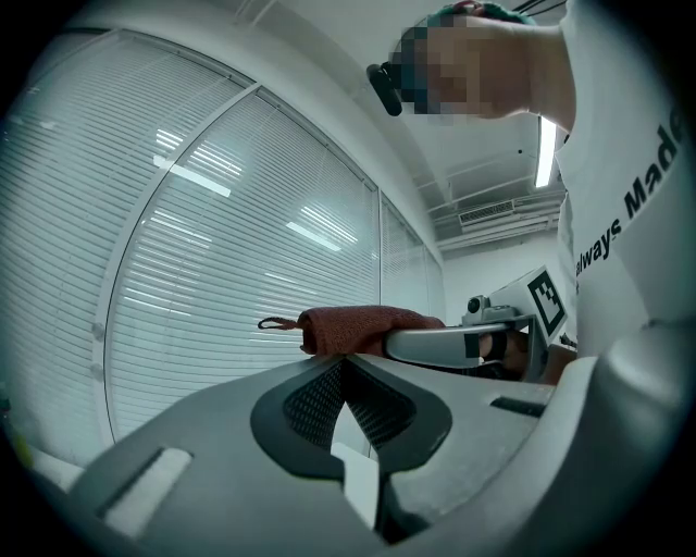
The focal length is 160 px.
How long would a straight line from point 232,161 to point 389,349 be? Report lengths in meters.
0.706 metres
Distance of point 460,302 from the lens? Report lengths in meters.
2.282 metres
Depth reading at point 278,229? Report lengths in meters.
0.549 metres
